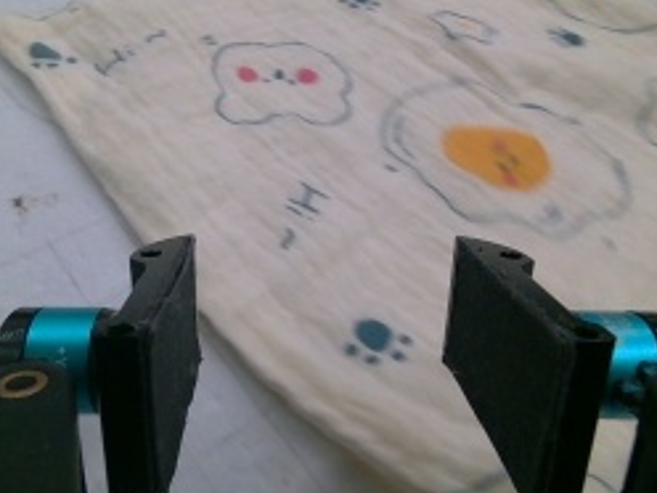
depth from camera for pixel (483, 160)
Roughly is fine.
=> About 22 centimeters.
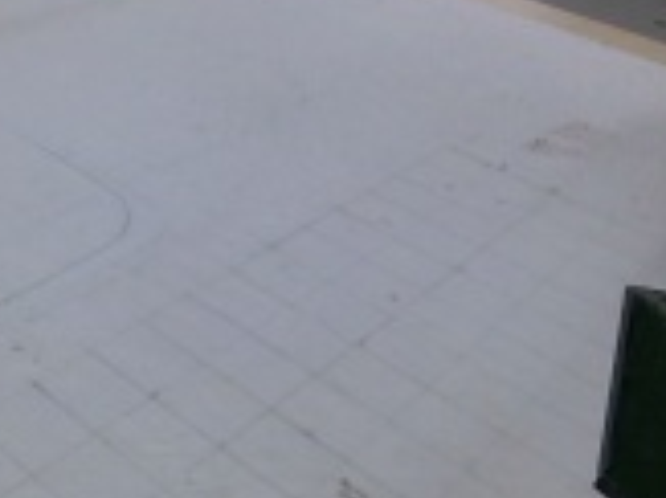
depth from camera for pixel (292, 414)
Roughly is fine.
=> About 23 centimeters.
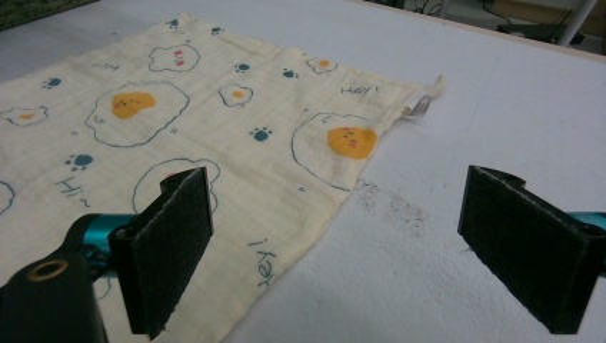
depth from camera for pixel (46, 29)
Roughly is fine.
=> About 35 centimeters.
